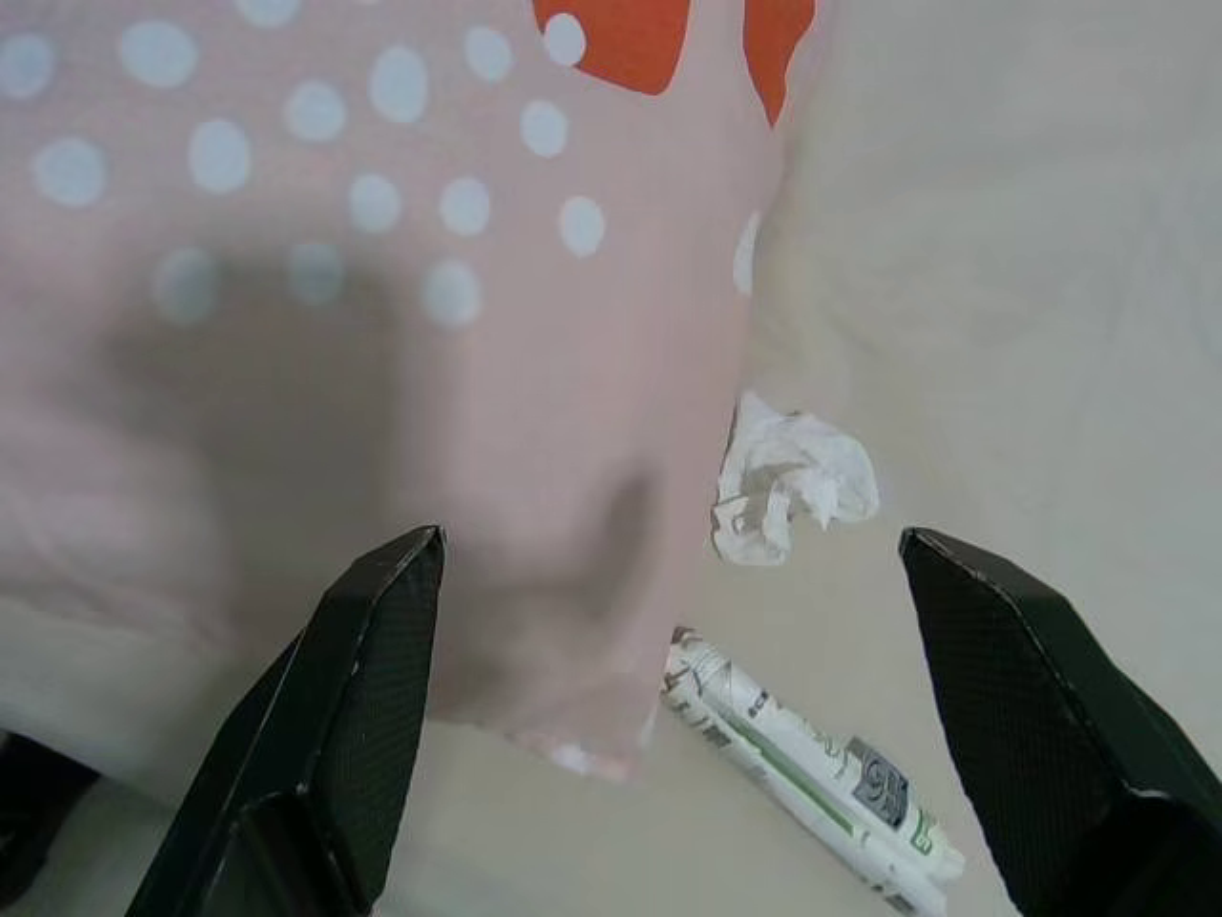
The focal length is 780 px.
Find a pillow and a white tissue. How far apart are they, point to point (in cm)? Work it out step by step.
Pillow: pixel (363, 272), depth ≈ 14.8 cm
White tissue: pixel (791, 467), depth ≈ 29.0 cm
Offset in the image plane ≈ 12.2 cm
Depth offset = 29.0 − 14.8 = 14.2 cm
Straight-line distance = √(offset in the image plane² + depth offset²) = √(12.2² + 14.2²) = 18.7 cm
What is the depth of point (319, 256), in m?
0.14
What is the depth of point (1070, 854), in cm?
7.2
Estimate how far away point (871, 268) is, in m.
0.32
